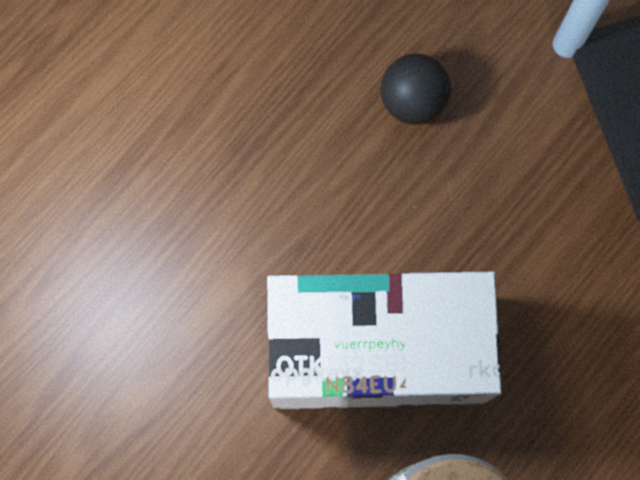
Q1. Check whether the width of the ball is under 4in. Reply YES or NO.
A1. YES.

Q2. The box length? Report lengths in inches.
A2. Roughly 4.8in.

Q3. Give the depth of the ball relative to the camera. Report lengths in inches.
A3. Roughly 27.2in.

